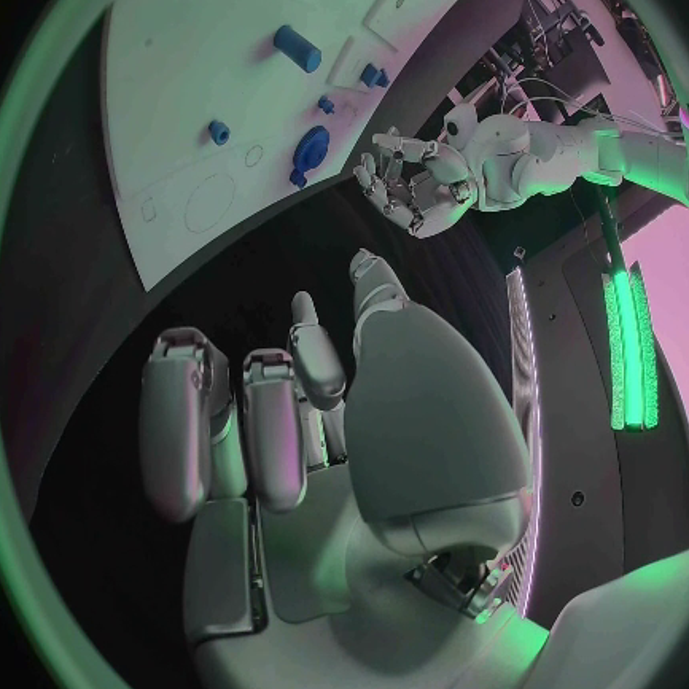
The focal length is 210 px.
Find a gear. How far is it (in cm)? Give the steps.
Pixel: (307, 150)
Edge pixels: (303, 166), (322, 128)
Apparent size = sqrt((322 - 303)^2 + (166 - 128)^2) = 42 px
Real size ≈ 5.2 cm
Distance from the camera = focal length * real size / apparent size = 210 * 5.2 / 42 = 26.0 cm
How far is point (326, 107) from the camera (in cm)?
19.9
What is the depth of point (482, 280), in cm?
199.0
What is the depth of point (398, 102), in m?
0.353
